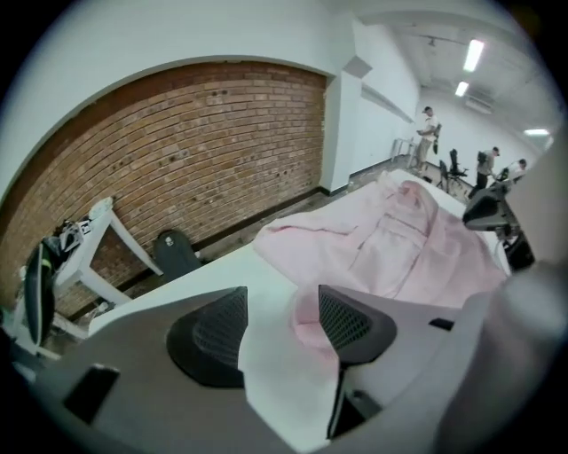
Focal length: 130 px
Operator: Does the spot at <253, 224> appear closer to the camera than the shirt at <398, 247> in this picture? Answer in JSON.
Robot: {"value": false}
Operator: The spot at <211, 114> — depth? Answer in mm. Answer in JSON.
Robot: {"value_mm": 693}
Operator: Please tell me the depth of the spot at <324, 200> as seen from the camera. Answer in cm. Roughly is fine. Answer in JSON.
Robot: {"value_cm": 168}
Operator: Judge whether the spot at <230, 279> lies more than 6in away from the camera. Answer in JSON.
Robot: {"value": true}
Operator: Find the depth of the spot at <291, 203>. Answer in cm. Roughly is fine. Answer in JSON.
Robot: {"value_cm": 162}
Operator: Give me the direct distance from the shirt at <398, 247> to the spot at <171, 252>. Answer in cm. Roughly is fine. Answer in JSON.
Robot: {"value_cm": 127}
